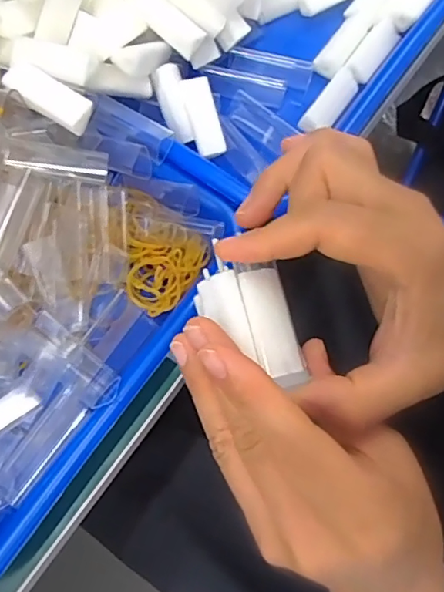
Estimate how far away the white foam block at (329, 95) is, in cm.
33.2
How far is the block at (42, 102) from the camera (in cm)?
27.8
